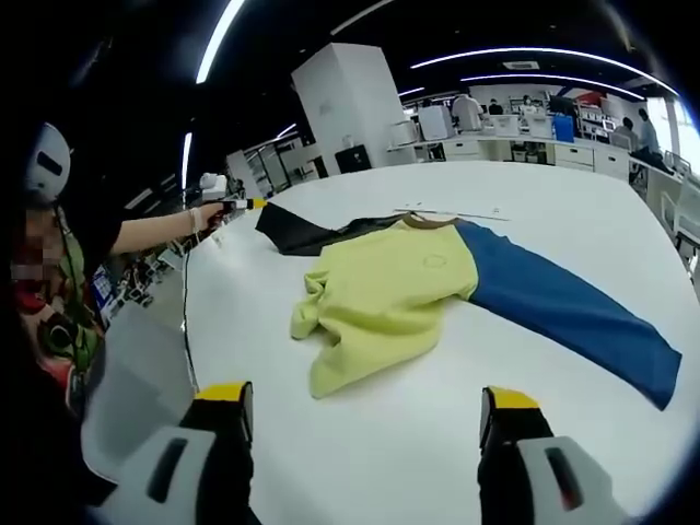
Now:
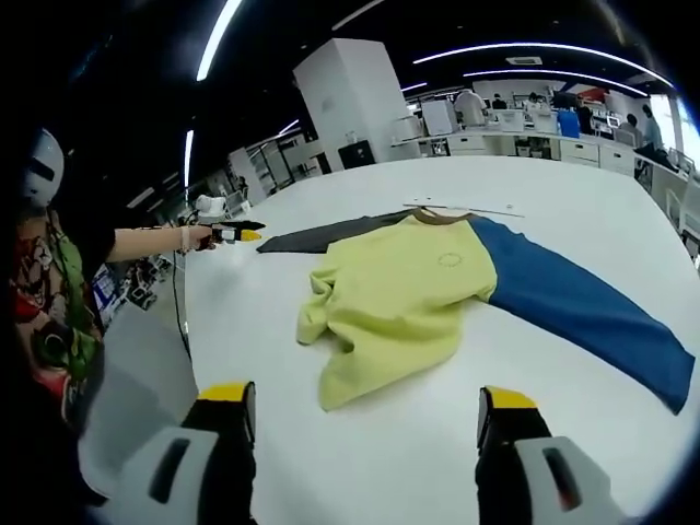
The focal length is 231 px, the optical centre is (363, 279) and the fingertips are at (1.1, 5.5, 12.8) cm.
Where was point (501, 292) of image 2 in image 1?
[481, 291]
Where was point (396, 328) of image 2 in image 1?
[381, 323]
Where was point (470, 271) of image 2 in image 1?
[453, 272]
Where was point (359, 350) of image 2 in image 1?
[346, 342]
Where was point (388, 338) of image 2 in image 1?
[374, 332]
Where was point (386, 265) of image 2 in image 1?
[375, 266]
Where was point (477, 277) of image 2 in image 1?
[459, 277]
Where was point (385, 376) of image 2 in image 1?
[370, 366]
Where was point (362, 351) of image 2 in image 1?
[349, 344]
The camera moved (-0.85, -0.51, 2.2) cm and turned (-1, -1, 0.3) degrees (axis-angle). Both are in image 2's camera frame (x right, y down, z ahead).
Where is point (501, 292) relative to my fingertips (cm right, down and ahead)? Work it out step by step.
Same point in image 1: (481, 291)
Lens distortion: too large to triangulate
Estimated depth ≈ 22.3 cm
Right of the camera ≈ 15.2 cm
Down from the camera ≈ 1.4 cm
Offset = (right, down, depth) - fingertips = (15.2, 1.4, 22.3) - (1.1, 5.5, 12.8) = (14.1, -4.1, 9.5) cm
Is that point where the fingertips would close? no
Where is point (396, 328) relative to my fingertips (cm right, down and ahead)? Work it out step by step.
Same point in image 1: (381, 323)
Lens distortion: small
With the camera's turn undone = (381, 323) rotated by (1, 1, -0.3) degrees = (385, 319)
Shift in x = 385 - 396 = -11 px
Pixels from centre = 385 - 363 = 22 px
Depth = (focal length · move right - pixels from centre · move ahead) / shift = (231 · (-0.85) - 22 · 2.2) / (-11) = (-196.35 - 48.4) / (-11) = -244.75 / (-11) = 22.2 cm
Right of the camera = (x - centre x) · depth / focal length = (396 - 363) · 22.2 / 231 = 3.2 cm
Down from the camera = (y - centre y) · depth / focal length = (328 - 279) · 22.2 / 231 = 4.7 cm
Offset = (right, down, depth) - fingertips = (3.2, 4.7, 22.2) - (1.1, 5.5, 12.8) = (2.1, -0.8, 9.4) cm
Is that point where the fingertips would close? no
